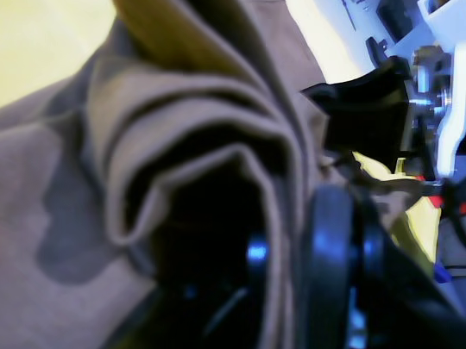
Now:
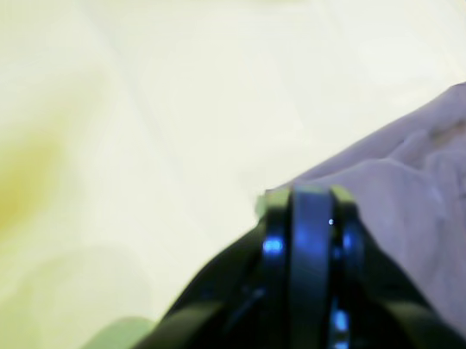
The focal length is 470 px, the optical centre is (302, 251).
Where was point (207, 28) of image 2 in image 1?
out of view
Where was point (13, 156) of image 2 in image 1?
out of view
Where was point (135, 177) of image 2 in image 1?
out of view
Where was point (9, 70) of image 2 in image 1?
out of view
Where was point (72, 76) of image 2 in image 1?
out of view
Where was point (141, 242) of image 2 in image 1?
out of view
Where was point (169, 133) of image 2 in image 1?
out of view
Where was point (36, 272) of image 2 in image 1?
out of view
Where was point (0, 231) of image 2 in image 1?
out of view
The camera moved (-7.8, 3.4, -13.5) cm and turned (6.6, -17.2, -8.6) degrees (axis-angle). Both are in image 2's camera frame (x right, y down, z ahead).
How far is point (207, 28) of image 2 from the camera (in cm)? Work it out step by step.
Same point in image 1: out of view, so can't triangulate
Depth by eye: about 25.2 cm
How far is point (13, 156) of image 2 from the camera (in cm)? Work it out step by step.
Same point in image 1: out of view, so can't triangulate
Depth by eye: about 15.7 cm
